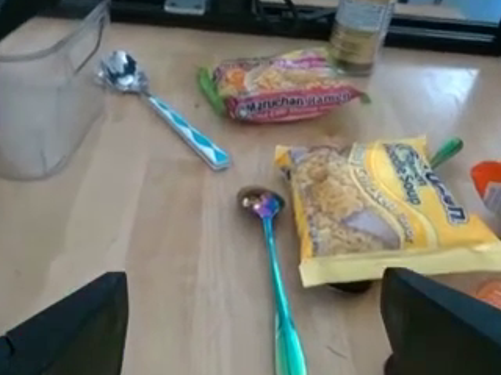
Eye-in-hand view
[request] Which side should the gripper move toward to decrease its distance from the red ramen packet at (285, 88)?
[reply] right
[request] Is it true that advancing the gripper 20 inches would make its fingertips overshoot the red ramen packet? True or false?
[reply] True
